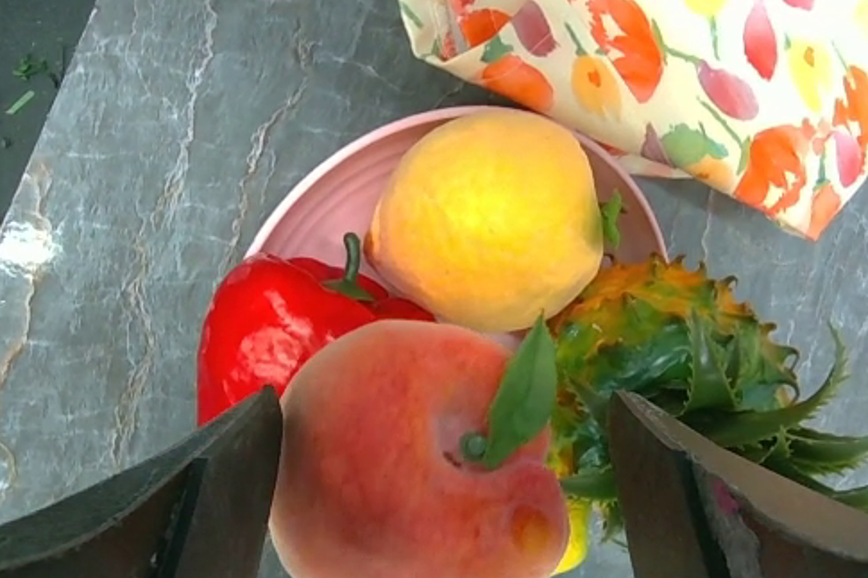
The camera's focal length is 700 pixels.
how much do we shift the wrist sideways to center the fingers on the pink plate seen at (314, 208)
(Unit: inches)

Estimate: 1.8 in to the left.

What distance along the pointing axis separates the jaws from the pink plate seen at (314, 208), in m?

Still 0.110 m.

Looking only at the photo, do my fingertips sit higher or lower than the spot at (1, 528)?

The fingertips are higher in the photo.

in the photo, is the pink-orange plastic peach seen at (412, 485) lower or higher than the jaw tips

The pink-orange plastic peach seen at (412, 485) is lower in the photo.

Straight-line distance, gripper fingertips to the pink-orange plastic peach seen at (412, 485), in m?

The gap is 0.020 m.

